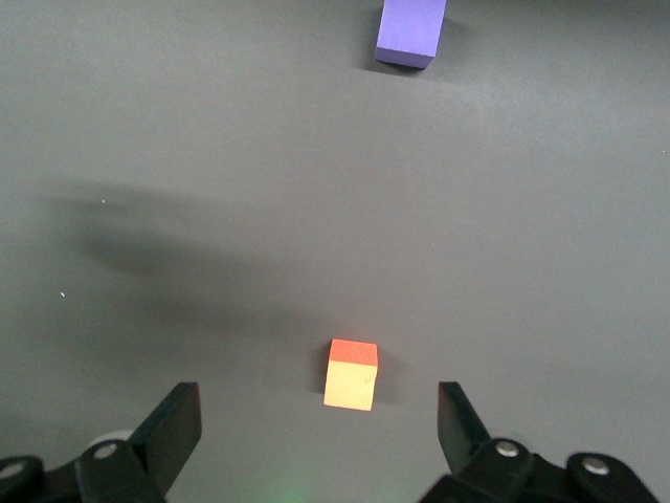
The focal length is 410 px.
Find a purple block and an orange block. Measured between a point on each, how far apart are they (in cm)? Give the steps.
Purple block: pixel (410, 29), depth ≈ 40.4 cm
Orange block: pixel (352, 375), depth ≈ 49.5 cm
Offset across the image ≈ 37.8 cm
Depth offset = 49.5 - 40.4 = 9.1 cm
Distance = √(offset across the image² + depth offset²) = √(37.8² + 9.1²) = 38.9 cm
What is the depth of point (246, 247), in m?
0.526
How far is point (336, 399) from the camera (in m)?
0.503
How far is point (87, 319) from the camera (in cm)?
56.3
